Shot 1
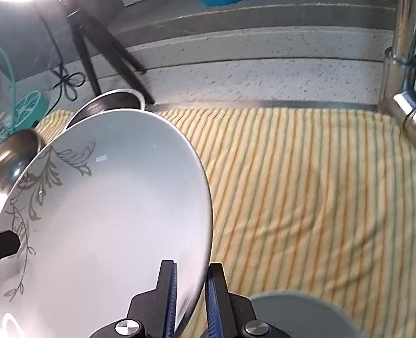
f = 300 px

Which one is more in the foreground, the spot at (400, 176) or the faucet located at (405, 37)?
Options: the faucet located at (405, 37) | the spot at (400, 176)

the faucet located at (405, 37)

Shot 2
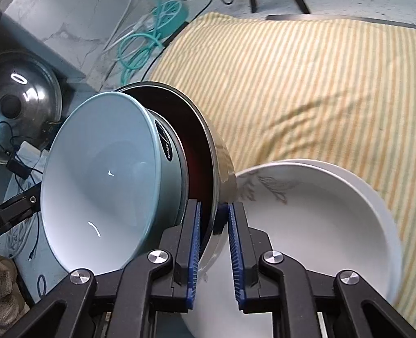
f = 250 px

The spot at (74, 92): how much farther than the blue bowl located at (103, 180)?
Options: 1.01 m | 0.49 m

0.49 m

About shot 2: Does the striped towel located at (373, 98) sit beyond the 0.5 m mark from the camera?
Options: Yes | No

No

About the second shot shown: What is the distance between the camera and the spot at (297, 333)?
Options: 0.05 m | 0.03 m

0.05 m

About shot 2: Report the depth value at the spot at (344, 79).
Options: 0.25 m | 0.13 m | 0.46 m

0.25 m

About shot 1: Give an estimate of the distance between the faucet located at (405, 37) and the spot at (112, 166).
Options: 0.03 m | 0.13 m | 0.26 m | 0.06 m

0.26 m

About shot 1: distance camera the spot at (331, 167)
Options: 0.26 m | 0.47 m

0.26 m

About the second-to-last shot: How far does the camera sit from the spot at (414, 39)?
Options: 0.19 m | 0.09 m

0.19 m

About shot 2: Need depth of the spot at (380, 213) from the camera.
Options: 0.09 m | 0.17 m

0.17 m

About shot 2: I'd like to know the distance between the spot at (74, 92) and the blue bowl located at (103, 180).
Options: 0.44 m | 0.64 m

0.64 m

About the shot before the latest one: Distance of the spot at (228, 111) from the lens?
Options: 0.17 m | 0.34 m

0.34 m

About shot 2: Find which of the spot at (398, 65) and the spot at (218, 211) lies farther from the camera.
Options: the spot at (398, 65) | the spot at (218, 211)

the spot at (398, 65)

